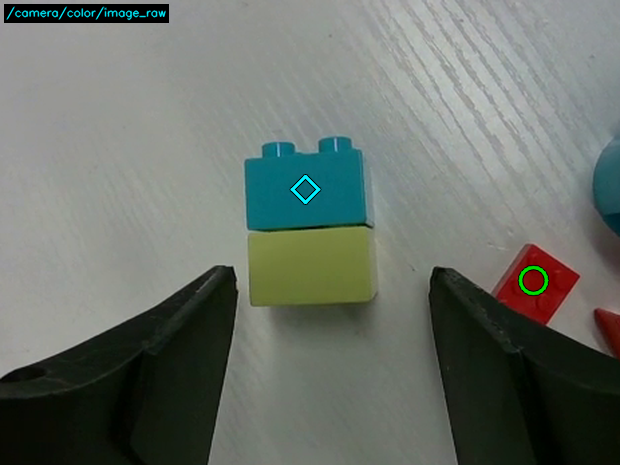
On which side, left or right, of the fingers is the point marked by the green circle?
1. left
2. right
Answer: 2
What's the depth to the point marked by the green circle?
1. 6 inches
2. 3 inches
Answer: 1
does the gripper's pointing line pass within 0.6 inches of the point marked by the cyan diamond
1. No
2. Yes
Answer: 1
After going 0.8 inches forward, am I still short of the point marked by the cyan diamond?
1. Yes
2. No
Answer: 2
